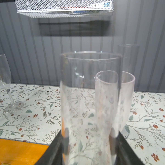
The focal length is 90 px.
Tell me the distance from the viewpoint to the surface at 119,132.
[A] 3.9 cm
[B] 6.0 cm
[C] 9.1 cm
[D] 13.7 cm
-> [C] 9.1 cm
Can you tell me whether the surface at 50,132 or the surface at 62,39 is closer to the camera?
[A] the surface at 50,132
[B] the surface at 62,39
-> [A] the surface at 50,132
is the surface at 19,156 more distant from the lens than the surface at 4,57
[A] No
[B] Yes
-> [A] No
